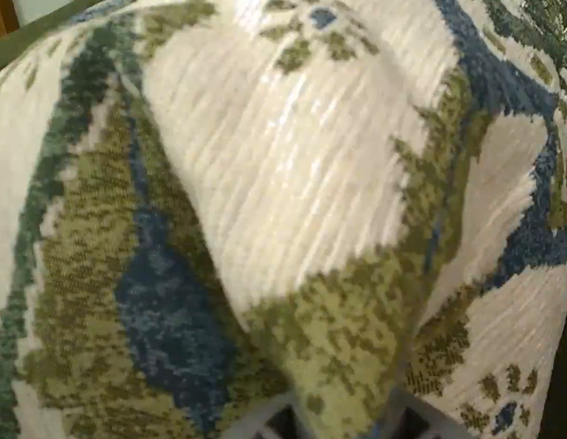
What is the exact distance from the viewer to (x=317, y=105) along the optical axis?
0.094m

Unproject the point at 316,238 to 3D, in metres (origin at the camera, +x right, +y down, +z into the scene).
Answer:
(0.005, 0.003, 0.089)

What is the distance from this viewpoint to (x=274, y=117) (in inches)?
3.76

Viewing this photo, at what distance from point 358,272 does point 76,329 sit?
0.070 m

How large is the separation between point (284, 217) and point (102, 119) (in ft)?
0.155

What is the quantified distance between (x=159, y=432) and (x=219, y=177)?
62 millimetres

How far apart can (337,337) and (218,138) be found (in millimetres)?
42

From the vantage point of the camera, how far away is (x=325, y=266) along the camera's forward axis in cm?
8.8

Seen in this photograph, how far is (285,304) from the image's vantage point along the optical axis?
0.289ft

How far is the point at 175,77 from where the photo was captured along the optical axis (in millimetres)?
102

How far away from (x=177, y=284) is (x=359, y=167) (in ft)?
0.156

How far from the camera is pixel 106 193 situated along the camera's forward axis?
0.113 meters

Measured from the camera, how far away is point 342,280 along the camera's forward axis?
87 mm

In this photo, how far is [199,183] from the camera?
0.098 meters

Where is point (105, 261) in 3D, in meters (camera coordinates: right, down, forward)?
(-0.039, 0.009, 0.115)

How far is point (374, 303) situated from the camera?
8.6cm

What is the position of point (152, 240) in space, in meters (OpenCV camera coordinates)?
(-0.028, 0.004, 0.112)
